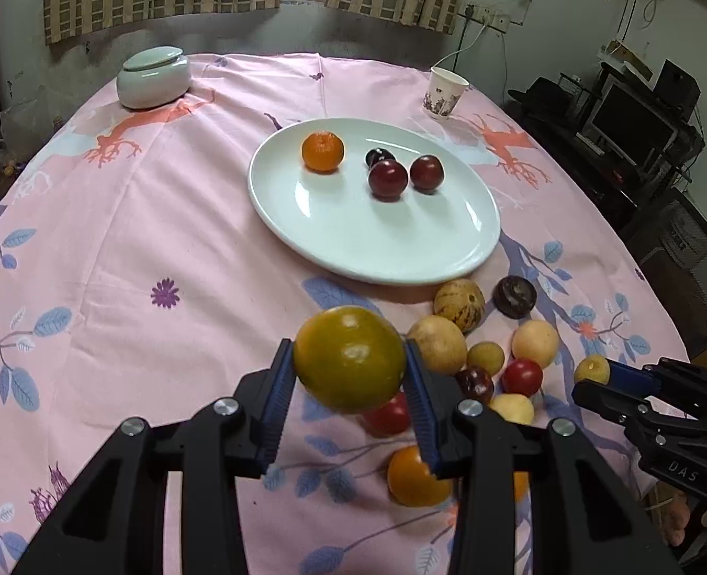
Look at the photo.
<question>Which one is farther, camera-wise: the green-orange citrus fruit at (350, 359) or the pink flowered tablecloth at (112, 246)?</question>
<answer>the pink flowered tablecloth</answer>
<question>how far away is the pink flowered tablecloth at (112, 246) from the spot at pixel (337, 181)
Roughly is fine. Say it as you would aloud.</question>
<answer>two hundred thirty-seven millimetres</answer>
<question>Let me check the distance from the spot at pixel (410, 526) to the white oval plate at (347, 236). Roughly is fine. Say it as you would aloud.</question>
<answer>two hundred thirty-five millimetres</answer>
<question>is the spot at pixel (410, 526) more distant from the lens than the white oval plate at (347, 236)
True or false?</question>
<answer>false</answer>
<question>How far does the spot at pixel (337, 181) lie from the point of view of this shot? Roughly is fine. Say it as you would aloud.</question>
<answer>three hundred twenty-eight millimetres</answer>
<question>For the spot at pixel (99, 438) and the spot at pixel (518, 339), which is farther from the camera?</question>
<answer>the spot at pixel (518, 339)</answer>
